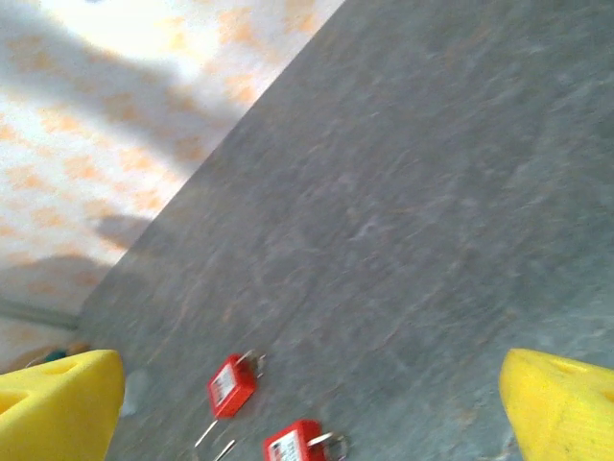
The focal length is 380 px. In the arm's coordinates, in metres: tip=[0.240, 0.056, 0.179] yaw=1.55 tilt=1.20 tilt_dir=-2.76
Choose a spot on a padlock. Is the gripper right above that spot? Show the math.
Padlock: at (301, 442)
Going straight down, the gripper lands at: (541, 419)
Error right in the image ≈ -0.154 m
Error up in the image ≈ -0.005 m
Image right, in the arm's axes = (cos(yaw), sin(yaw)) = (cos(1.55), sin(1.55)) = (0.021, 1.000)
Image up, in the arm's axes = (-sin(yaw), cos(yaw)) = (-1.000, 0.021)
Move = error right × image right + error up × image up = -0.154 × (0.021, 1.000) + (-0.005) × (-1.000, 0.021) = (0.002, -0.154) m
Target = tip + move = (0.240, 0.056) + (0.002, -0.154) = (0.242, -0.098) m
Length of the move = √(0.002² + (-0.154)²) = 0.154 m
Lined up (within 0.02 m)? 0.154 ≥ 0.02, so no
